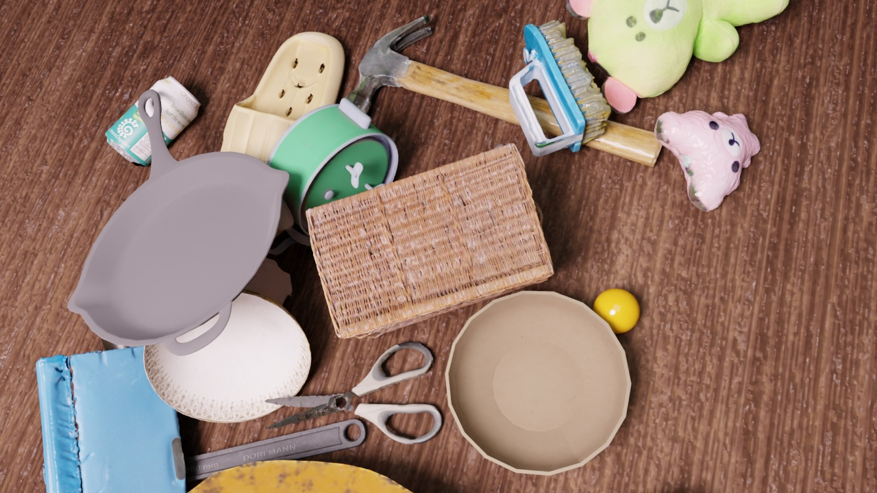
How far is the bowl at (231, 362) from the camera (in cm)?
58.7
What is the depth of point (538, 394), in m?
0.520
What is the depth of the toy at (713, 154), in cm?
58.5
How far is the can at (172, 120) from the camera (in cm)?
71.6
